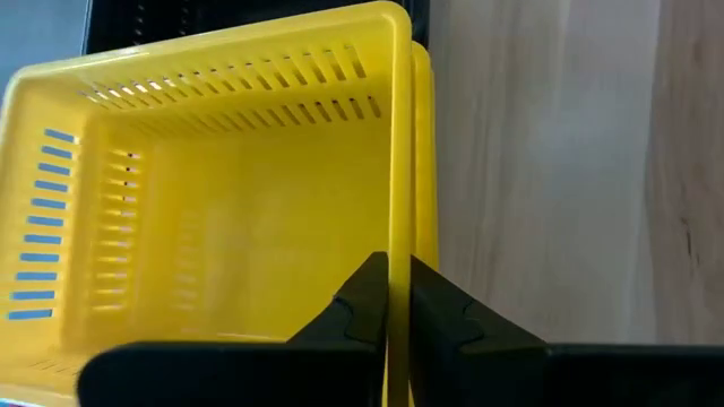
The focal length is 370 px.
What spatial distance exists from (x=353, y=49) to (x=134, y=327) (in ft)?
0.492

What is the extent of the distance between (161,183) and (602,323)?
227 mm

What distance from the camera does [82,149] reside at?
0.153m

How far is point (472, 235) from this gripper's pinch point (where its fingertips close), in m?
0.111

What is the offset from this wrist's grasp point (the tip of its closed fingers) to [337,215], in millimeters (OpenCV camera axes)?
(-21, -16, 38)

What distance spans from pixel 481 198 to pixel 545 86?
0.074m

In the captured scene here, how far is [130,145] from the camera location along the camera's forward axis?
168 millimetres

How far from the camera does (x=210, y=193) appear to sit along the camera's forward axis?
0.547ft

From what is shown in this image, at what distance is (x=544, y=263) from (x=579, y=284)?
0.063 ft

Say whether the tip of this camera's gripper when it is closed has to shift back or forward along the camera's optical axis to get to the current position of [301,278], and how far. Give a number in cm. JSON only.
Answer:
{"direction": "forward", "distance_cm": 3.6}

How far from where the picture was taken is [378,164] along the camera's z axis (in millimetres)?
147

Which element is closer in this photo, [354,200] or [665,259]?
[354,200]

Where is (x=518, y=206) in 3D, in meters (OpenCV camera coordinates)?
(0.085, -0.001, 0.203)

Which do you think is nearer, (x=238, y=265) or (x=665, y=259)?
(x=238, y=265)

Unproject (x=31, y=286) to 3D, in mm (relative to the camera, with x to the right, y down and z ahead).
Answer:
(-128, 30, 139)

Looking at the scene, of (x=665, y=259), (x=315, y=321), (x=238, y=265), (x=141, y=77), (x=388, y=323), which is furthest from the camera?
(x=665, y=259)

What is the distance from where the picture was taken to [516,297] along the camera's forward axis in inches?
7.73

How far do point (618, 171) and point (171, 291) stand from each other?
0.228 m

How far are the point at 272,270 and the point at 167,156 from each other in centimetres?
7.9

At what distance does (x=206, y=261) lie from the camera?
16.1cm

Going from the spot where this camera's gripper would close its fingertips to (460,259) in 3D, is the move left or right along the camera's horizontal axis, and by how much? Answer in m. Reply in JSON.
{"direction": "right", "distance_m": 0.045}

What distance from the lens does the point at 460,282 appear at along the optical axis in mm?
206

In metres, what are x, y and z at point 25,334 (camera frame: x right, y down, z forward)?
(-0.129, 0.048, 0.138)

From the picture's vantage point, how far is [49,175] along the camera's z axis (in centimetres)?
14.4

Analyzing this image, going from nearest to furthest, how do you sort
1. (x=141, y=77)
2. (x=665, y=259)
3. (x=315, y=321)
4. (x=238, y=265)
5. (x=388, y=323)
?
(x=315, y=321) < (x=388, y=323) < (x=141, y=77) < (x=238, y=265) < (x=665, y=259)

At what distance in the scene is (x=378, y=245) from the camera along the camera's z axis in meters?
0.139

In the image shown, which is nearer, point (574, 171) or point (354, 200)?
point (354, 200)
